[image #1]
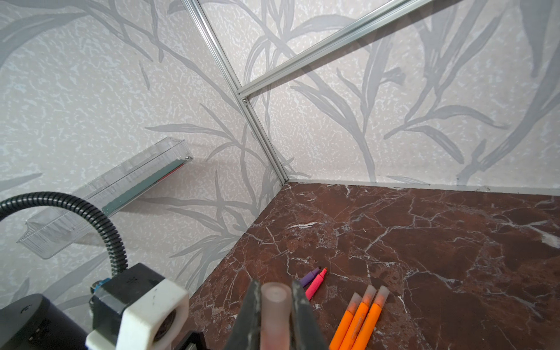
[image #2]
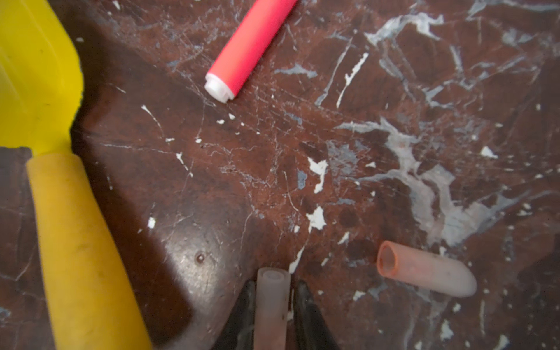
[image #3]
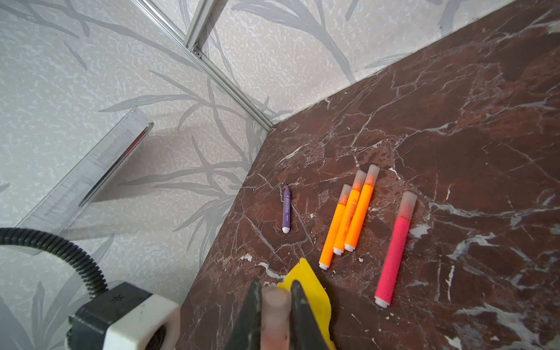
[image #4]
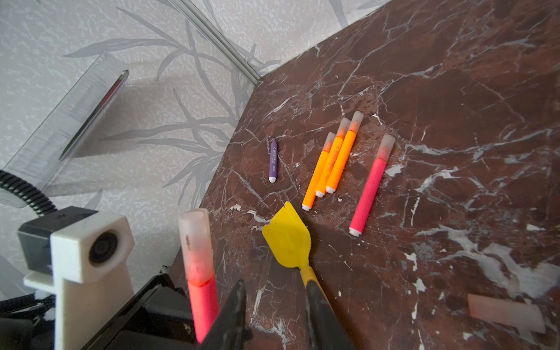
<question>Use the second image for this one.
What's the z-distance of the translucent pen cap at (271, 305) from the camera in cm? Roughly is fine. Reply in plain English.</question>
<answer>9 cm or so.</answer>
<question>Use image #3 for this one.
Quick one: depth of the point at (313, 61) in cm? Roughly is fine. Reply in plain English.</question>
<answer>Its depth is about 56 cm.</answer>
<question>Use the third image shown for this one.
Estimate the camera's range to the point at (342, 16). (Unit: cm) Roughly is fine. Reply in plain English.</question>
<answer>The camera is 45 cm from the point at (342, 16).</answer>
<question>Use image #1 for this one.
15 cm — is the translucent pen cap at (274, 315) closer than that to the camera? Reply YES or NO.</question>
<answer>YES.</answer>
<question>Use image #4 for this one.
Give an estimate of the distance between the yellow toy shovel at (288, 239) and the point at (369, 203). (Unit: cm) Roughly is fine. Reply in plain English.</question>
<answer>13 cm</answer>
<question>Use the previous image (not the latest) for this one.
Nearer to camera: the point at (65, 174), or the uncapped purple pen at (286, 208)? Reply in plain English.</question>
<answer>The closer one is the uncapped purple pen at (286, 208).</answer>
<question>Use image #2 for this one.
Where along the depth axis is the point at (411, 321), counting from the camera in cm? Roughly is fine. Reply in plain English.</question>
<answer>10 cm or so.</answer>
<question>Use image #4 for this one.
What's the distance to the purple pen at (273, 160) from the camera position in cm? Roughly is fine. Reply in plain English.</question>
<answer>The purple pen at (273, 160) sits about 43 cm away.</answer>
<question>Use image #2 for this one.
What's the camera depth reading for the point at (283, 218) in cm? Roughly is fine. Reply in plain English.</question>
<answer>Estimated at 10 cm.</answer>
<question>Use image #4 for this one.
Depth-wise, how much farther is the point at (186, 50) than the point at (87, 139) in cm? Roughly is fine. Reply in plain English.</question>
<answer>Estimated 14 cm.</answer>
